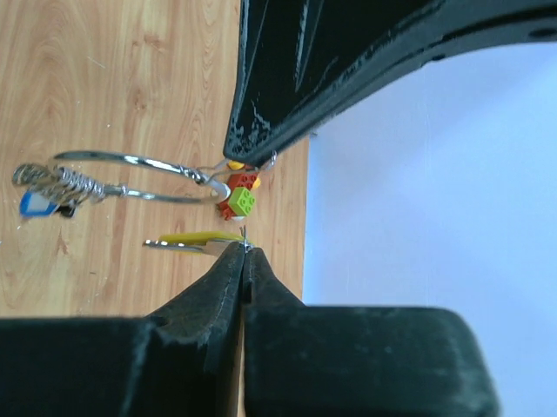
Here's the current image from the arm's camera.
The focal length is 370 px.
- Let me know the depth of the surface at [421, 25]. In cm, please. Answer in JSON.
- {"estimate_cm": 10.6}
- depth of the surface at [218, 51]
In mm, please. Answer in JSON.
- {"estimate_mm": 581}
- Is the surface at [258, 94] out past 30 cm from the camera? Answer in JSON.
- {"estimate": false}
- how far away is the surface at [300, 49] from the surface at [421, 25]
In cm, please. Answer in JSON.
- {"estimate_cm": 3.8}
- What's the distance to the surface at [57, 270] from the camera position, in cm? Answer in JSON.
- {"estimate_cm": 36.3}
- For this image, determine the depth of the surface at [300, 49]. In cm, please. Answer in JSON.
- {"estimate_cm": 12.5}
